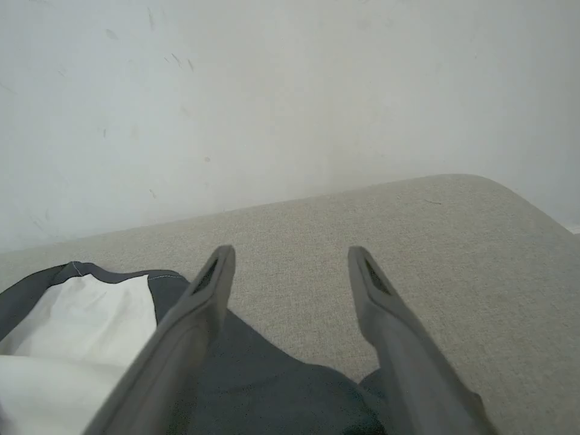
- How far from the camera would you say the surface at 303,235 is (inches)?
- It's 14.1 in away.
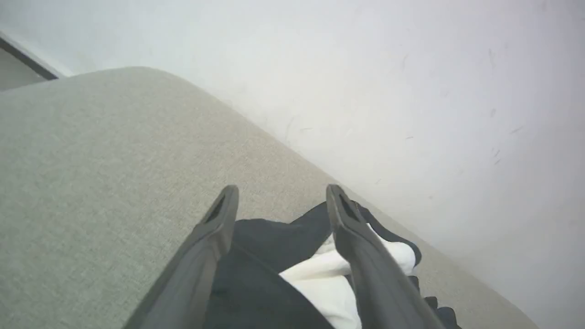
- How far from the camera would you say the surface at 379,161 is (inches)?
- It's 21.3 in away.
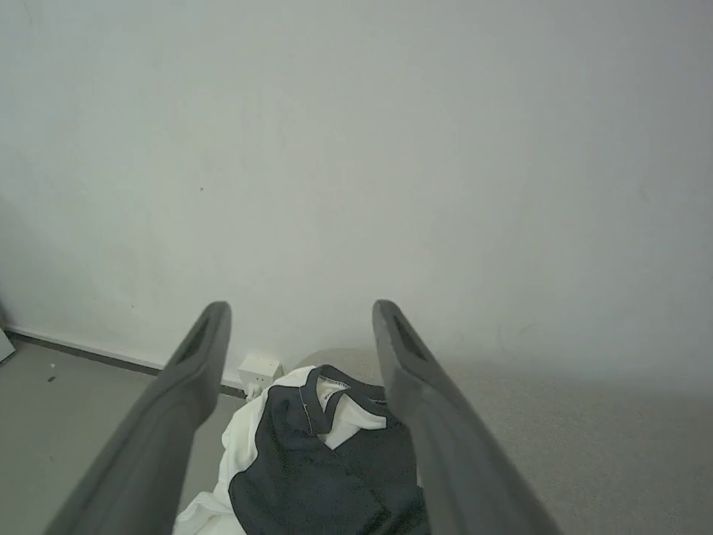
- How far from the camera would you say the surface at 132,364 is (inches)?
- It's 40.9 in away.
